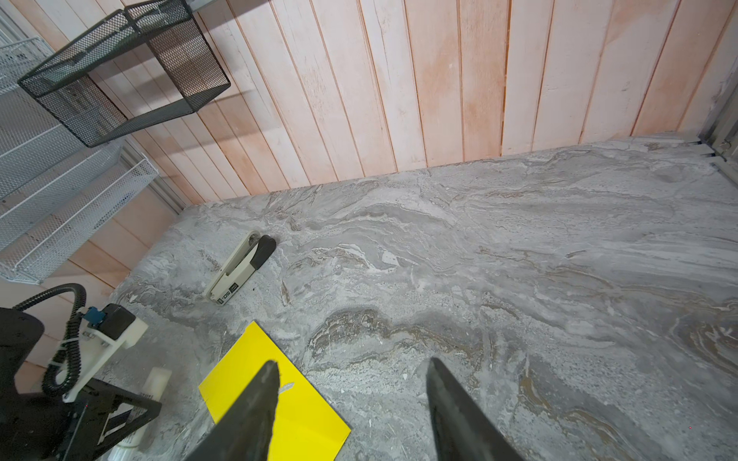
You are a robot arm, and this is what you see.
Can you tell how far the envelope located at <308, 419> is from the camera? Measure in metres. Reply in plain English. The envelope located at <308, 419> is at a depth of 0.298 metres.
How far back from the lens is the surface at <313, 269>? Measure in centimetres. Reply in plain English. Looking through the camera, the surface at <313, 269> is about 45.3 centimetres away.
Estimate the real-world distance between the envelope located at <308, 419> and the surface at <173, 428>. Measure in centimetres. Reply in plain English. The straight-line distance between the envelope located at <308, 419> and the surface at <173, 428> is 20.0 centimetres.
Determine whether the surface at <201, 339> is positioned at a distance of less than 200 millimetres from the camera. no
